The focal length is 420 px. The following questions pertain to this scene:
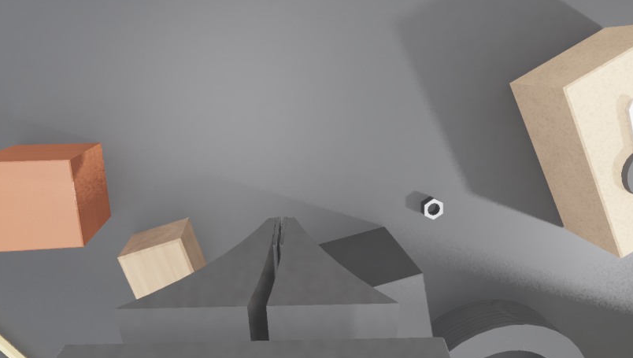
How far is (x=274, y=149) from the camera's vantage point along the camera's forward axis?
0.644 feet

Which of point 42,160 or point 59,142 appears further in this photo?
point 59,142

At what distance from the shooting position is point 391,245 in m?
0.19

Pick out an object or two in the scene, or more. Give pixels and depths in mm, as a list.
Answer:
- hex key (5, 345): 198 mm
- cube (161, 256): 174 mm
- box (591, 133): 176 mm
- nut (435, 211): 215 mm
- block (43, 197): 153 mm

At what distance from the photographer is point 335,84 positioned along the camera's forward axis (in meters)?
0.19

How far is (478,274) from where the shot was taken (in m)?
0.23

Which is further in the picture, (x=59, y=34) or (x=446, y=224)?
(x=446, y=224)

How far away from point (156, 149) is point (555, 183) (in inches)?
7.72

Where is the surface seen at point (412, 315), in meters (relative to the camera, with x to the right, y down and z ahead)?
(0.039, 0.056, 0.171)

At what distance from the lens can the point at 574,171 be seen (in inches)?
7.62

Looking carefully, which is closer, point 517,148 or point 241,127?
point 241,127

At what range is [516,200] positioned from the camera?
0.732ft

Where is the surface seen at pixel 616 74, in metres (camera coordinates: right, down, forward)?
(0.121, -0.042, 0.171)

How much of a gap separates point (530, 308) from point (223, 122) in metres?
0.20

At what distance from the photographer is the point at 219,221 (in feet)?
0.66

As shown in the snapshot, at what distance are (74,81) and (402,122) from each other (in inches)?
5.73

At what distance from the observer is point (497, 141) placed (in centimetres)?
21.2

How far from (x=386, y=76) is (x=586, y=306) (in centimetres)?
18.6
